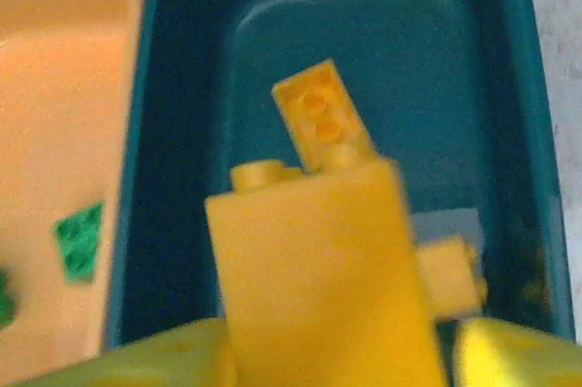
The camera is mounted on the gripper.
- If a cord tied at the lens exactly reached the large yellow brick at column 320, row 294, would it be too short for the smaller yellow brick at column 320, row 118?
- yes
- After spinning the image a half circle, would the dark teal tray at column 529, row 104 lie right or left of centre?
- left
